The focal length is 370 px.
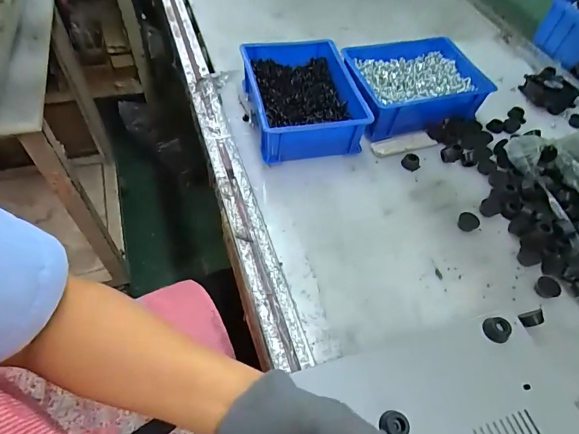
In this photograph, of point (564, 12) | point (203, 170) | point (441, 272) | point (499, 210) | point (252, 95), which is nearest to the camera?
point (441, 272)

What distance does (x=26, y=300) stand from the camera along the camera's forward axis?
239 millimetres

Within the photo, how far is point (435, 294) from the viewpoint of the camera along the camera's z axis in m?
0.411

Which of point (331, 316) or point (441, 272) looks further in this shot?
point (441, 272)

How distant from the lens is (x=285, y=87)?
1.941 ft

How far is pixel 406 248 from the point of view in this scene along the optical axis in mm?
439

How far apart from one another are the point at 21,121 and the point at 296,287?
1.466 ft

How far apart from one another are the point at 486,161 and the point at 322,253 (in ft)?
0.944

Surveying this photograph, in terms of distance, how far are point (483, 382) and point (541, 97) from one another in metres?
0.489

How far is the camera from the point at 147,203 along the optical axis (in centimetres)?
131.0

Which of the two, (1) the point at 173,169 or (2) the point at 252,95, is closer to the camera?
(2) the point at 252,95

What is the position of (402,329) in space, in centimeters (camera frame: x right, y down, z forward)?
(11.4, 11.4, 37.7)

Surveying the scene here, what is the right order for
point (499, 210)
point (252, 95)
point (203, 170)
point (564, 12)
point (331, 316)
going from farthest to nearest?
point (203, 170)
point (564, 12)
point (252, 95)
point (499, 210)
point (331, 316)

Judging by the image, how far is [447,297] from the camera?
40.9 cm

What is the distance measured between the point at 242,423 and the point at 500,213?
0.402 metres

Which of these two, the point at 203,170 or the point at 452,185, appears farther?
the point at 203,170

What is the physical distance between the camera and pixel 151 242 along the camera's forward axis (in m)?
1.288

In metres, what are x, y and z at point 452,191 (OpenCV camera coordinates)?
(0.219, -0.035, 0.500)

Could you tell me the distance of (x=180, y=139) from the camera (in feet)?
4.393

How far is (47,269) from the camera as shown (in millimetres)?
256

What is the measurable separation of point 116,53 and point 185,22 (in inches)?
25.75

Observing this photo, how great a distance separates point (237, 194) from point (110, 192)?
0.913 meters

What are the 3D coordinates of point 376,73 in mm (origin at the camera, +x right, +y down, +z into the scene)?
(134, -222, 574)
